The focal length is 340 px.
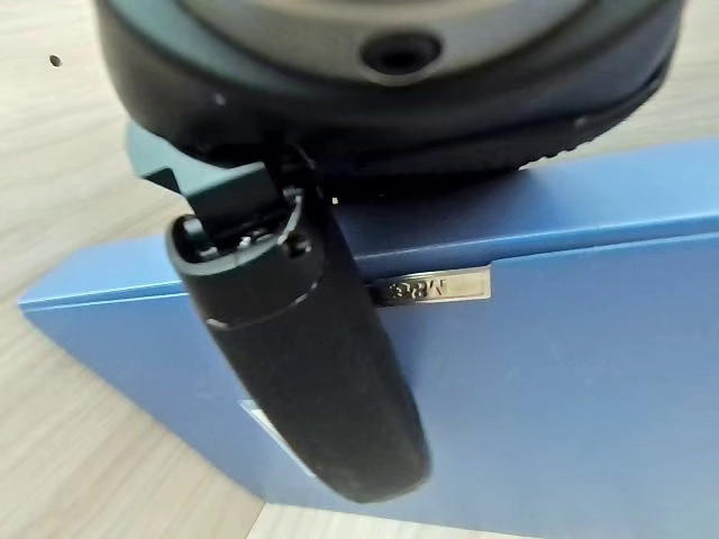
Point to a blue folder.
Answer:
[584, 338]

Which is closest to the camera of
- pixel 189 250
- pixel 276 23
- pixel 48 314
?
pixel 276 23

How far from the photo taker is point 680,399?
9.5 cm

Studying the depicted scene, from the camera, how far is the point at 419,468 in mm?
96

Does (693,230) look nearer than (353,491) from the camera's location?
Yes

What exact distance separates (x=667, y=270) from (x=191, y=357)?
5.69 inches

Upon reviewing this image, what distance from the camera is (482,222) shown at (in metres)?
0.078

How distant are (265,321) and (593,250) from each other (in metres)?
0.067

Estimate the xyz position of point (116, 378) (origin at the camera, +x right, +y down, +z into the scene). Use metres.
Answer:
(-0.114, 0.047, 0.162)

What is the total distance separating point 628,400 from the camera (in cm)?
9.9

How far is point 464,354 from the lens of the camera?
3.86 inches

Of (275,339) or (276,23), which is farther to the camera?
(275,339)

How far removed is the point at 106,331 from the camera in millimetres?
129

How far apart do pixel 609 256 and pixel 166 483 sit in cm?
25.3

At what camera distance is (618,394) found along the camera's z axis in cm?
9.8

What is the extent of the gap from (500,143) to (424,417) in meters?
0.098

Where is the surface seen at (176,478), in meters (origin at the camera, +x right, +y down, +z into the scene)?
(-0.113, 0.124, 0.214)

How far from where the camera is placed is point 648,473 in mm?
125
